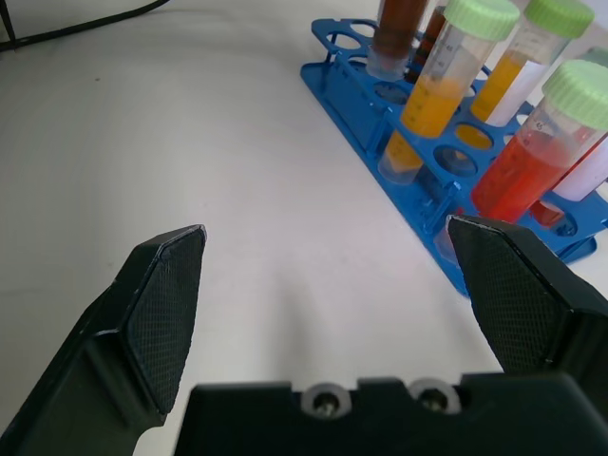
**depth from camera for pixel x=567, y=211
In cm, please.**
approximately 22.0 centimetres

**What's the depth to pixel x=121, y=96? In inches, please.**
approximately 10.6 inches

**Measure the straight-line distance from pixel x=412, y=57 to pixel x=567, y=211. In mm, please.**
approximately 167 millimetres

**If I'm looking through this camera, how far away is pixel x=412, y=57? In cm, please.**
approximately 30.3 centimetres

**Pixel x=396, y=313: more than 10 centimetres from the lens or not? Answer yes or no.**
yes

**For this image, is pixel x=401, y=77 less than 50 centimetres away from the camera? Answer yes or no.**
yes

